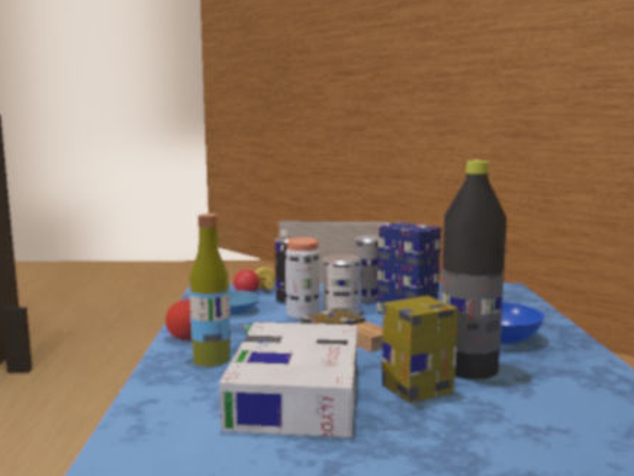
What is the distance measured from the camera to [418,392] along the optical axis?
876mm

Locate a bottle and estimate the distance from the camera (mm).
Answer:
(475,272), 923 mm

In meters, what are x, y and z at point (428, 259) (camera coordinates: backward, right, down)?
(-1.200, 0.203, 0.039)

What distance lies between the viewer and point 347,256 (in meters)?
1.263

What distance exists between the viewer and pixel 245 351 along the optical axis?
88.2cm

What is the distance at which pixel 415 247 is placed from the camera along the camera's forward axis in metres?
1.180

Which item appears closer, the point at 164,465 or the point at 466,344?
the point at 164,465

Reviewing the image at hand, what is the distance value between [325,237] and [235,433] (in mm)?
1732

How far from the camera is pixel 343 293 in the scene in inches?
48.15

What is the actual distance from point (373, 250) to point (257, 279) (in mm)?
256

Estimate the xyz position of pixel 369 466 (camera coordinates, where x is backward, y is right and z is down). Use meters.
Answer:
(-0.715, 0.057, 0.250)

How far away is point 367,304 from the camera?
133.1 centimetres

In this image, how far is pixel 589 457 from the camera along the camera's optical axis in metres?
0.737

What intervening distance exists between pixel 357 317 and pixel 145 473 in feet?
1.770

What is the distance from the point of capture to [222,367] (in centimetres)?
99.2

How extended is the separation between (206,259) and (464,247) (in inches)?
14.81

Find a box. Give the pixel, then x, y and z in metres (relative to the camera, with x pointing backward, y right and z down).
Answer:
[292,380], at (-0.786, -0.030, 0.173)

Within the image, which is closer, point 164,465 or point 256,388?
point 164,465

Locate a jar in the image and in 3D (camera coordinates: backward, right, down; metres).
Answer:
(302, 277), at (-1.204, -0.027, 0.074)
